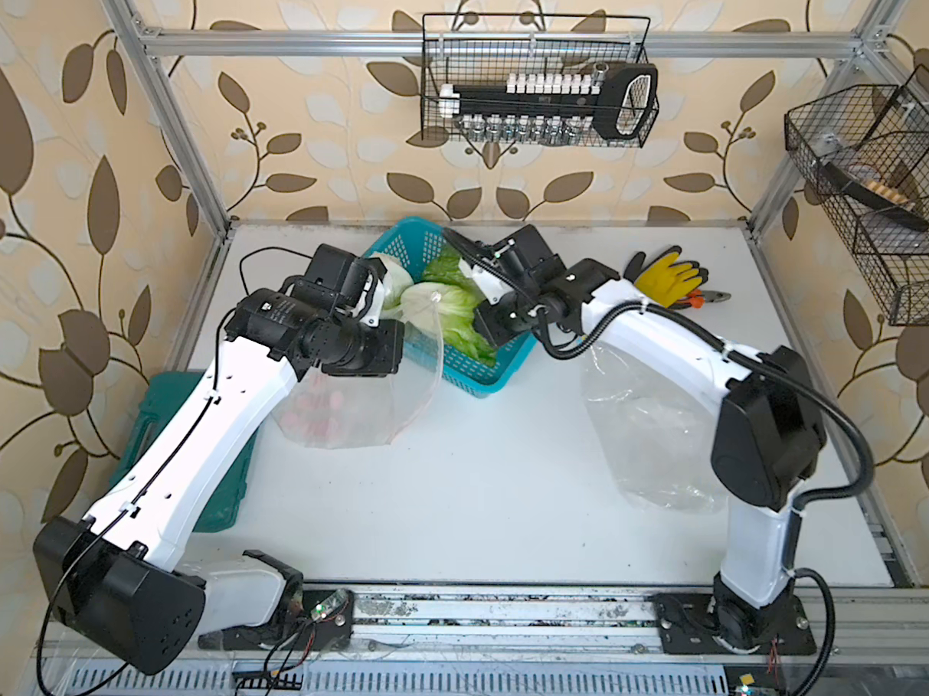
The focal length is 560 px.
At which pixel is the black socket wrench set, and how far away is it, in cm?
(613, 102), 85.5 cm
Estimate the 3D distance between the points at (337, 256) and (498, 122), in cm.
41.7
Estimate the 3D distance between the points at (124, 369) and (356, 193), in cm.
54.8
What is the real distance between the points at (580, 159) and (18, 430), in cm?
101.1
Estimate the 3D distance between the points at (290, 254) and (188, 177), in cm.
60.5
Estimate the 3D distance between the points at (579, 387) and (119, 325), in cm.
77.9
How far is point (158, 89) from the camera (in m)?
0.992
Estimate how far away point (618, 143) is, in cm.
90.3
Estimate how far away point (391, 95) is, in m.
1.027
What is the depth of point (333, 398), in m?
0.844
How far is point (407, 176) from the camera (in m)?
1.179
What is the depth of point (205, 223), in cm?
123.6
